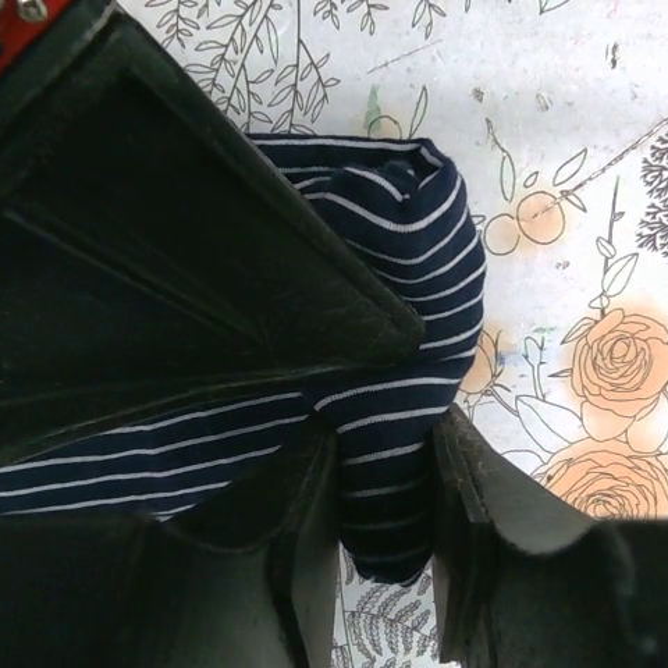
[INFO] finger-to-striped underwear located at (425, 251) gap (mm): 49
